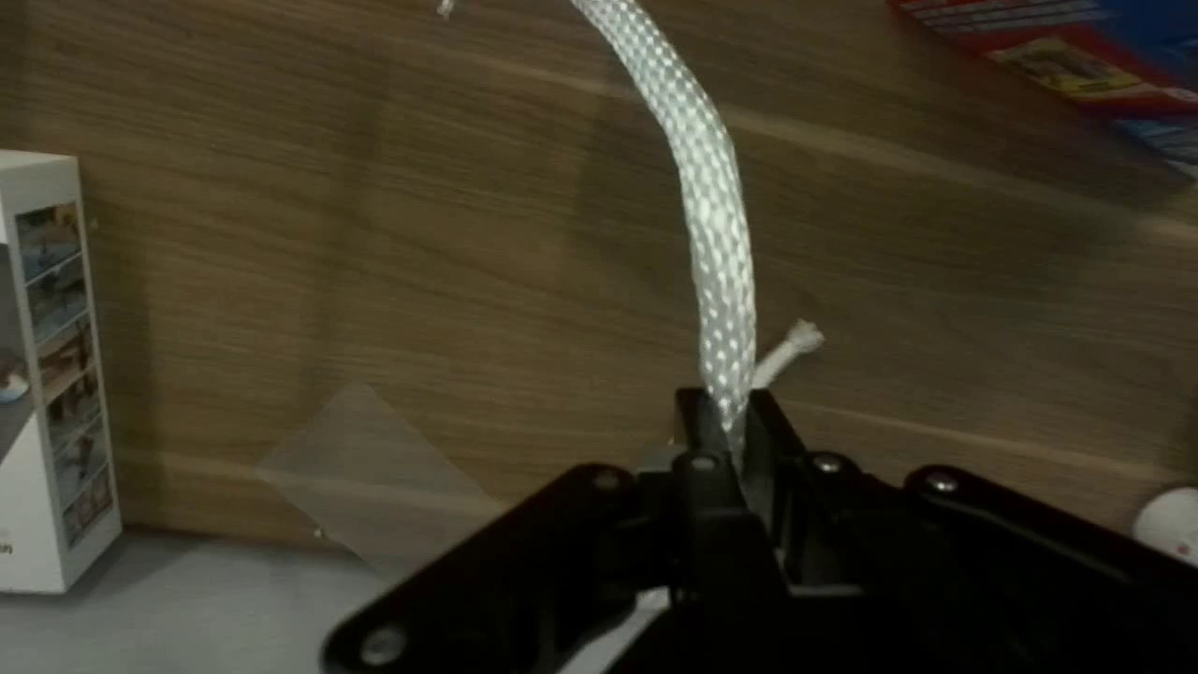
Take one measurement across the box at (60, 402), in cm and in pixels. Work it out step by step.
Physical size ≈ 23.2 cm
Edge pixels: (60, 156), (60, 592)
Size in pixels = 592 - 156 = 436 px
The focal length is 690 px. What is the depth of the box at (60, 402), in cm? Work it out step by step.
Distance = focal length * physical size / size in pixels = 690 * 23.2 / 436 = 36.7 cm
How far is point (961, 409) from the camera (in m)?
0.45
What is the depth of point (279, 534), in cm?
44.5
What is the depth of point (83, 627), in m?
0.38
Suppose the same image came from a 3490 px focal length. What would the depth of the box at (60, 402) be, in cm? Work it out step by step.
Distance = focal length * physical size / size in pixels = 3490 * 23.2 / 436 = 185.7 cm
